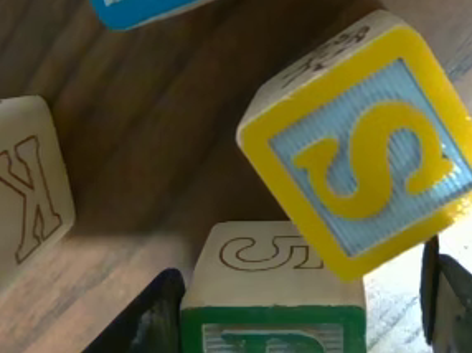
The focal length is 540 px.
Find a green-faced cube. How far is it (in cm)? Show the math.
Position in the image: (273, 322)
Edges: (182, 318), (365, 318)
Apparent span = 365 - 182 = 183 px
True span ≈ 2.9 cm
Distance from the camera = focal length · true span / apparent span = 540 · 2.9 / 183 = 8.6 cm
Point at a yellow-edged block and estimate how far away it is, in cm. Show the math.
Position in the image: (360, 141)
Edges: (282, 203), (454, 93)
Apparent span = √((454 - 282)² + (203 - 93)²) = 204 px
True span ≈ 2.9 cm
Distance from the camera = focal length · true span / apparent span = 540 · 2.9 / 204 = 7.7 cm
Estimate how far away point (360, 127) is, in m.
0.08
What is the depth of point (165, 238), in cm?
11.5
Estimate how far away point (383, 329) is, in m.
0.12
